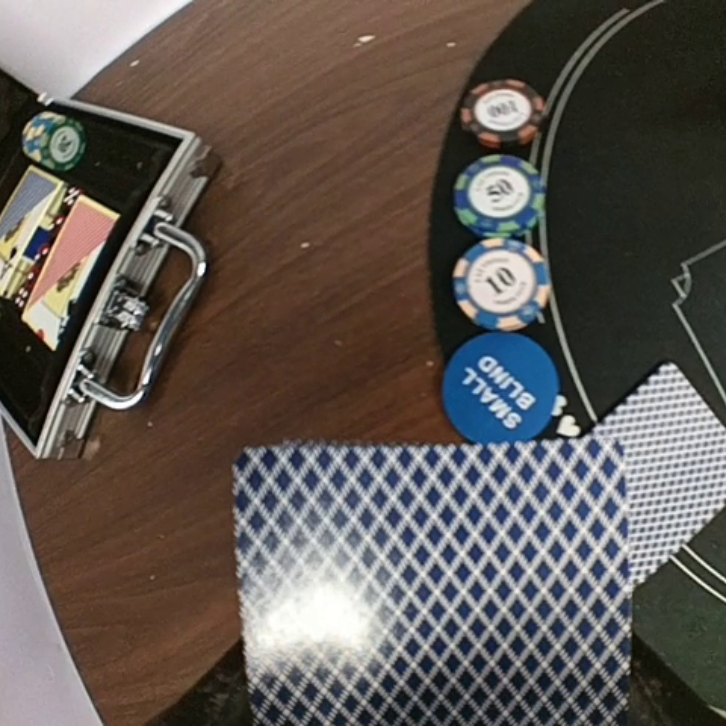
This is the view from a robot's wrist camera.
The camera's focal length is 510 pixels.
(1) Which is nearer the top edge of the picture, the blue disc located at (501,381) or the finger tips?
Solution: The blue disc located at (501,381) is closer to the top edge than the finger tips.
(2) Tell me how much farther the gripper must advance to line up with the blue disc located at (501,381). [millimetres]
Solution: It's 127 millimetres.
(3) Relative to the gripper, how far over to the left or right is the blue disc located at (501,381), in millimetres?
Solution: From here, 25 millimetres right.
